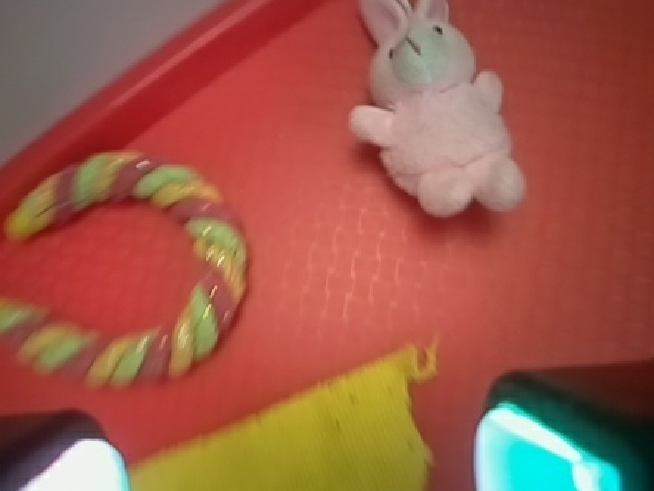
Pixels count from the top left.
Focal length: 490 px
Between pixel (x=454, y=131) and pixel (x=75, y=49), the more distant from the lens is pixel (x=75, y=49).
Measured from the camera, pixel (x=186, y=276) is 17.9 cm away.
Relative to the camera, pixel (x=111, y=420) sits at a depth of 17.0 cm.
From the lens, pixel (x=259, y=304) is about 17.5 cm away.
The z-distance from the camera to pixel (x=476, y=311) is 17.1 cm.
Measured from the camera, pixel (x=282, y=407) is 16.5 cm away.
